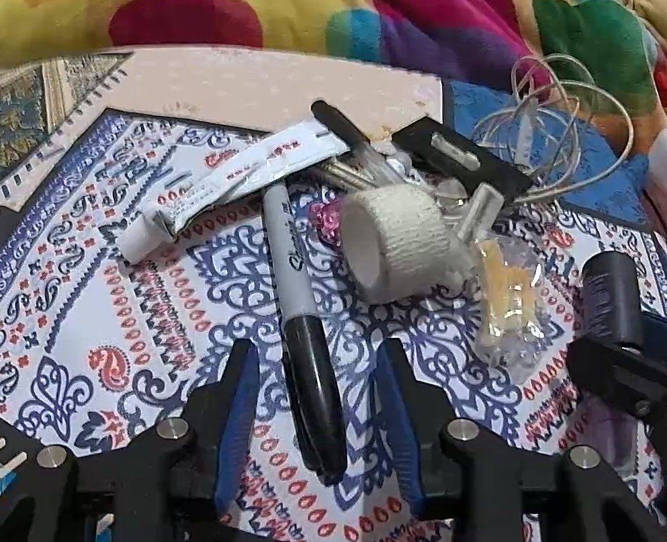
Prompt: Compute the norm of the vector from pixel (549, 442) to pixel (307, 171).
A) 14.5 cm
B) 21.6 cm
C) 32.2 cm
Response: A

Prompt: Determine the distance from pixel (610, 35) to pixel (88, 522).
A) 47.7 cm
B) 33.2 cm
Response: A

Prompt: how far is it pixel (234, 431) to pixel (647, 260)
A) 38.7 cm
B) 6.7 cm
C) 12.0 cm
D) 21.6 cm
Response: D

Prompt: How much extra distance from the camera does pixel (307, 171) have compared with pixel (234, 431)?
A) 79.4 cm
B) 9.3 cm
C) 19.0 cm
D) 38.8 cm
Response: B

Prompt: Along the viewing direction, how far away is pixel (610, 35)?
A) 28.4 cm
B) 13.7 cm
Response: A

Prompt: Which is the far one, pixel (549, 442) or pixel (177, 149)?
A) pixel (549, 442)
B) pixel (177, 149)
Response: B

